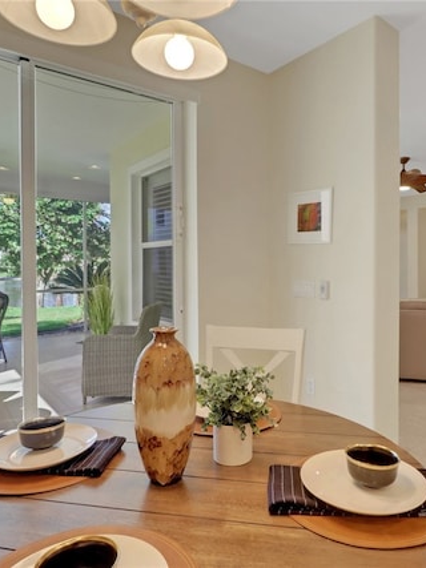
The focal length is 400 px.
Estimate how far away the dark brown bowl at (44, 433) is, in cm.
99.8
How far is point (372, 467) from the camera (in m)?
0.83
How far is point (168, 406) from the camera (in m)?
0.87
